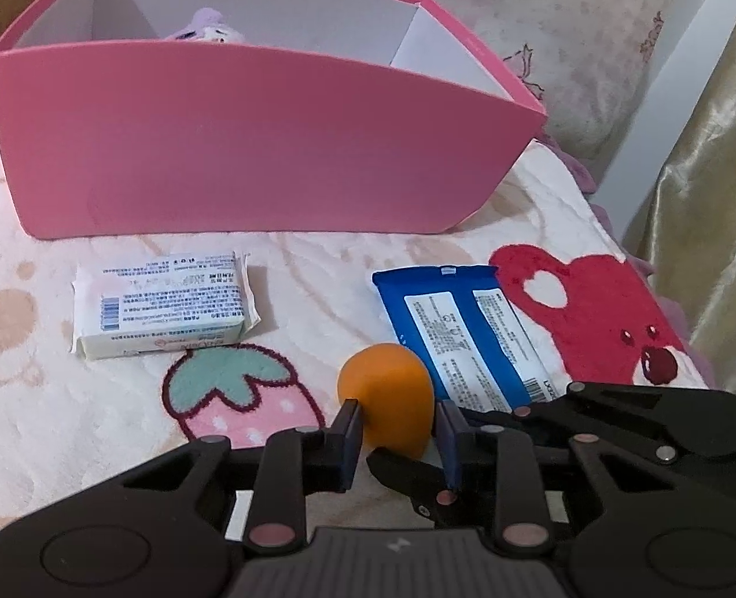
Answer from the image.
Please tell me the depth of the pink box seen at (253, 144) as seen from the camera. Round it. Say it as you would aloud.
Eighteen centimetres
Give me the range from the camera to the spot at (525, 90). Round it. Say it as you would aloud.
Twenty-three centimetres
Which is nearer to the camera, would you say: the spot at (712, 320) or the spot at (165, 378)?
The spot at (165, 378)
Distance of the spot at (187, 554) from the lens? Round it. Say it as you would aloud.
Five centimetres
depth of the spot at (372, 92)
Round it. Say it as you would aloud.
Eighteen centimetres
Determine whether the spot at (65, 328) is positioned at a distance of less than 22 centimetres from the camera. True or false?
True
